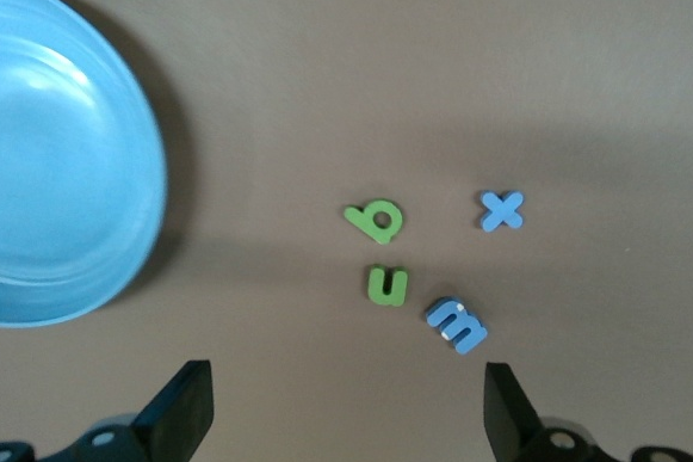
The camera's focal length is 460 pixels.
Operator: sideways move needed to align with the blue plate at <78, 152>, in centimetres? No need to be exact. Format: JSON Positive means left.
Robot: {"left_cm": 17}
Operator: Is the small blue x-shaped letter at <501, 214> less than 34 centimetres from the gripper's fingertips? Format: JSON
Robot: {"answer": true}
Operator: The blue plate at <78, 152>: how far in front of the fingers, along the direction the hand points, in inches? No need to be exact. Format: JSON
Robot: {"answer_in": 4}
